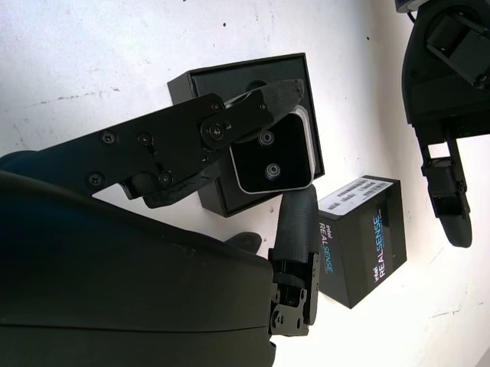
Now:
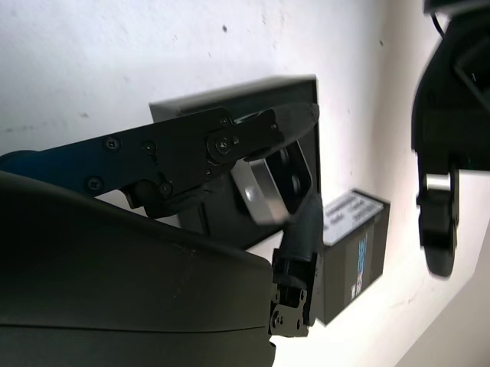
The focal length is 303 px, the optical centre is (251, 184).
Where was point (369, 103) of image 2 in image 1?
[363, 91]
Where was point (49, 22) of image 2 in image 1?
[91, 19]
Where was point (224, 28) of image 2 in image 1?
[224, 24]
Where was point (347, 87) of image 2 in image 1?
[339, 75]
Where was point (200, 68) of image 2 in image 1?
[207, 55]
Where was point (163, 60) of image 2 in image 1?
[176, 48]
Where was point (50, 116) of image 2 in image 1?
[90, 89]
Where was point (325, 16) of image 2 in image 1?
[312, 15]
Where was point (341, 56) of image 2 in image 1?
[330, 49]
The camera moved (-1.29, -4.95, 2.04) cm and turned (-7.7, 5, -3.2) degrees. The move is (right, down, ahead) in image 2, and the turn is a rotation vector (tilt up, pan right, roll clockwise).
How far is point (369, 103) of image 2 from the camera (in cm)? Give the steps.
Match in image 1: (363, 91)
Lens distortion: small
With the camera's turn undone = (363, 91) rotated by (7.7, -5, 3.2) degrees = (345, 54)
Shift in y = 54 − 103 = -49 px
Pixels from centre = 54 − 184 = -130 px
Depth = (focal length × move down − pixels from centre × move ahead) / shift = (303 × (-4.95) − (-130) × 2.04) / (-49) = (-1499.85 − (-265.2)) / (-49) = -1234.65 / (-49) = 25.2 cm
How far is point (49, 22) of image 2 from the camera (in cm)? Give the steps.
Match in image 1: (91, 19)
Lens distortion: small
With the camera's turn undone = (91, 19) rotated by (7.7, -5, 3.2) degrees = (50, -61)
Shift in y = -61 − 22 = -83 px
Pixels from centre = -61 − 184 = -245 px
Depth = (focal length × move down − pixels from centre × move ahead) / shift = (303 × (-4.95) − (-245) × 2.04) / (-83) = (-1499.85 − (-499.8)) / (-83) = -1000.05 / (-83) = 12.0 cm
